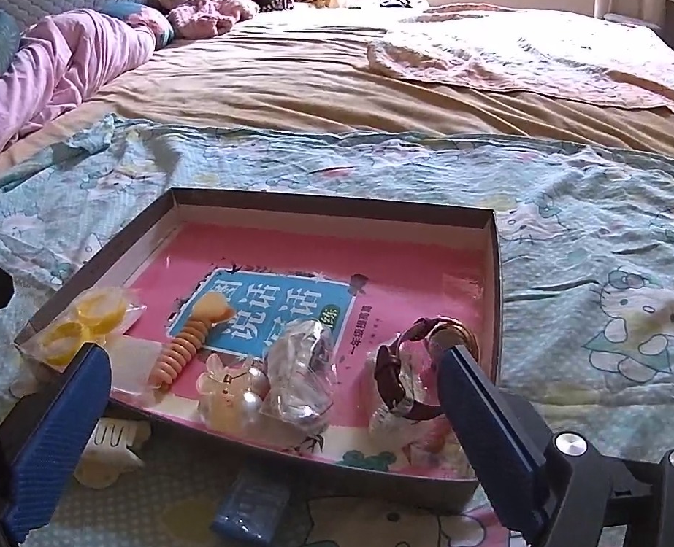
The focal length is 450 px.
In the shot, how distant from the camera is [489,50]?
85.9 cm

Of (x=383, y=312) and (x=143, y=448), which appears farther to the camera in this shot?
(x=383, y=312)

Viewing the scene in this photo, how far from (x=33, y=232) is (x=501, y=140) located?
0.579m

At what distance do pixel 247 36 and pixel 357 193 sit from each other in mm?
1074

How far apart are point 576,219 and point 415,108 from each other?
0.327 meters

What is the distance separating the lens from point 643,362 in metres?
0.243

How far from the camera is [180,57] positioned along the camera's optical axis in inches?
45.55

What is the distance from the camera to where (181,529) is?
19.7cm

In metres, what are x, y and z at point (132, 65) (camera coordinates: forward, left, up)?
(1.105, 0.584, 0.605)

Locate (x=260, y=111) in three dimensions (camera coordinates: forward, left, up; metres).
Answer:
(0.683, 0.120, 0.260)

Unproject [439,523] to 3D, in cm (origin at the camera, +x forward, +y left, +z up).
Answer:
(19.8, -5.5, -12.6)

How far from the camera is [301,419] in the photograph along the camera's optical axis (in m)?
0.222

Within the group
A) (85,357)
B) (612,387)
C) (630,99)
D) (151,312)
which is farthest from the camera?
(630,99)

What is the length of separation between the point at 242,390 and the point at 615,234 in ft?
1.106

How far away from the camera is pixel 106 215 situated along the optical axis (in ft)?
1.461

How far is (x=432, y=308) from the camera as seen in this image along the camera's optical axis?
1.026 feet

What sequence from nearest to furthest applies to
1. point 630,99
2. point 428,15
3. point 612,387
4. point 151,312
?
point 612,387 → point 151,312 → point 630,99 → point 428,15

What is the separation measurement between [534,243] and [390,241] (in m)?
0.125

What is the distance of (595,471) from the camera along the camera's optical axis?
67mm

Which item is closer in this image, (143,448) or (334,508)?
(334,508)

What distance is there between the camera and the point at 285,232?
40.0 cm

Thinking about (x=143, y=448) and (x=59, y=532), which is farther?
(x=143, y=448)

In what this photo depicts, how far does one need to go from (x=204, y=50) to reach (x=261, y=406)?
4.172ft
